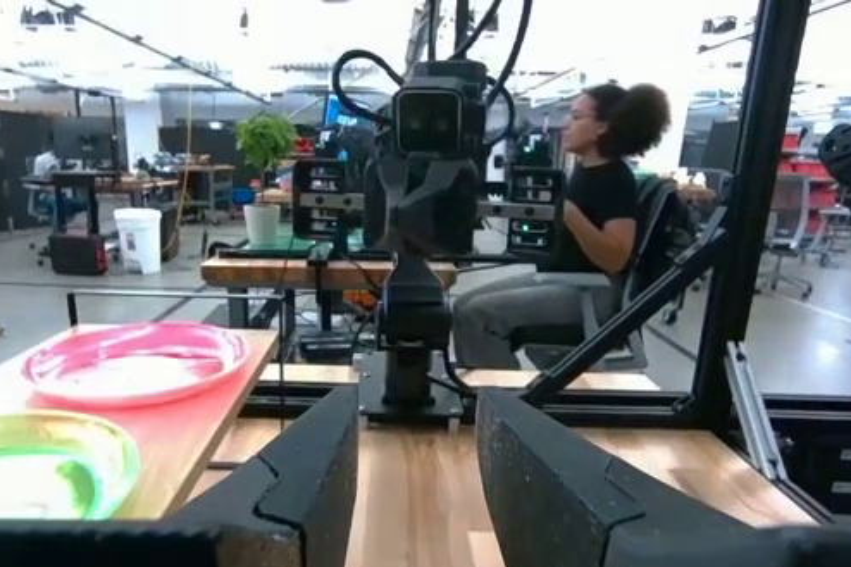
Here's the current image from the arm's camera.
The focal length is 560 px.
Which side should the gripper move toward to decrease its distance from the pink plate @ <138, 364>? Format: JSON
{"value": "left"}
To line up with the green plate @ <38, 464>, should the gripper sidestep left or right? Format: JSON
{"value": "left"}
The green plate @ <38, 464> is where the pink plate @ <138, 364> needs to go. Does it have to move closer to the camera or farther from the camera? Format: JSON
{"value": "closer"}
To drag the green plate @ <38, 464> across to the pink plate @ <138, 364>, does it go up or down in the image? Format: JSON
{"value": "up"}
